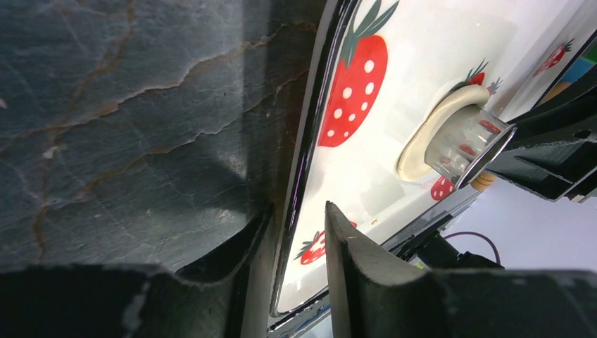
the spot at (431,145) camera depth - 8.7 inches.
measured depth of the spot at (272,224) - 4.7 inches.
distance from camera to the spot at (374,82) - 5.1 inches.
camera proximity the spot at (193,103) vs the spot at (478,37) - The spot at (193,103).
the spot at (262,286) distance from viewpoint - 3.5 inches.
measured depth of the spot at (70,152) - 2.8 inches.
